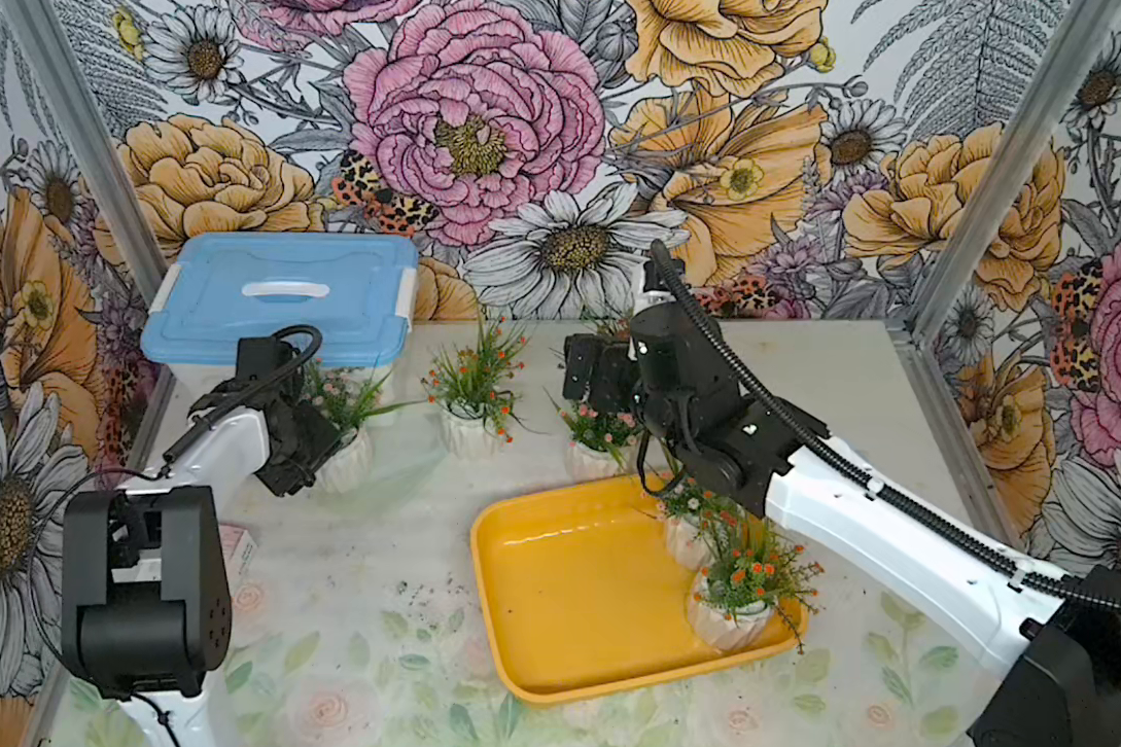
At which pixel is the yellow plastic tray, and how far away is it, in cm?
(582, 593), 94.7 cm
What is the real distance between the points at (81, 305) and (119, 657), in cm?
65.5
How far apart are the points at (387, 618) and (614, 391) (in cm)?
41.7
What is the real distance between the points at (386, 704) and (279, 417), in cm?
35.5
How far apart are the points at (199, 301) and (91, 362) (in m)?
0.17
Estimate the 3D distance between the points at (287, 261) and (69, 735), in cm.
61.8
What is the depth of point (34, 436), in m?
0.92
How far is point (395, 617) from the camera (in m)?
0.93
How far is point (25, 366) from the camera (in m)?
0.89
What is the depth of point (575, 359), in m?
0.72
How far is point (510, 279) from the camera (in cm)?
122.1
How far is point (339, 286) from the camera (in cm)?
104.3
